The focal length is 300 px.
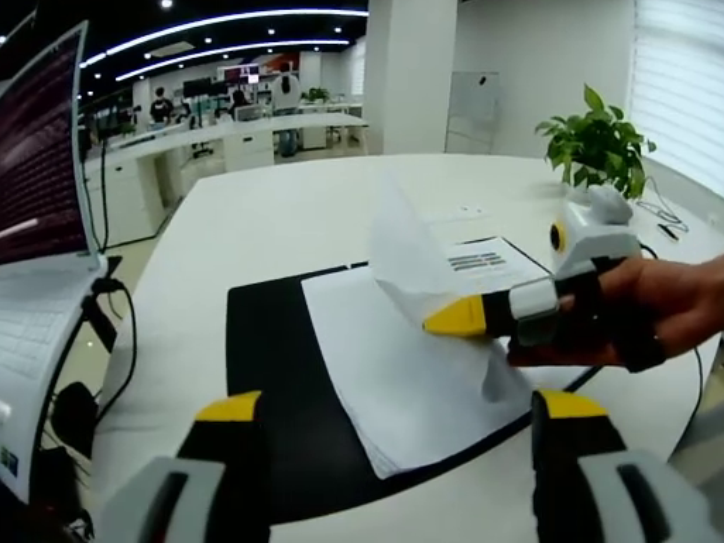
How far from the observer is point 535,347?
0.191 meters

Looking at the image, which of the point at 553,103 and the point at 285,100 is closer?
the point at 553,103

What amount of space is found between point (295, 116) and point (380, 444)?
3.288 m

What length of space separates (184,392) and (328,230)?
0.383 m

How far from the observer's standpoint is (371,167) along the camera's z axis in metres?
0.949

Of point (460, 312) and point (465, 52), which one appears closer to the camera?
point (460, 312)

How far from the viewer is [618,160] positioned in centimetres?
53.6

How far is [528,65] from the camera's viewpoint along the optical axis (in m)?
2.132

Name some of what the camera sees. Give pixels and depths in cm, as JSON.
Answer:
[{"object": "folder", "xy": [263, 347], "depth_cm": 32.0}, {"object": "potted plant", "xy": [597, 141], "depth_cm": 61.3}]

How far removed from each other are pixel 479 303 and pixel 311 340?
0.663 feet

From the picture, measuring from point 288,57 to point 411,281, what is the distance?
25.731 ft

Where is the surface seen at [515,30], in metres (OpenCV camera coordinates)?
(1.554, -2.617, 2.082)

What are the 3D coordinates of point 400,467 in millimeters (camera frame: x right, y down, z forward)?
(25, 158, 200)

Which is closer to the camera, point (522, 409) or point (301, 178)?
point (522, 409)

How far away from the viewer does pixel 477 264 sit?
44.0 cm

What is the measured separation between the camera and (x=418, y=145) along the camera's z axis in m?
2.886

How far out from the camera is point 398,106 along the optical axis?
2.558 m

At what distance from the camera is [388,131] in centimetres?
268.9
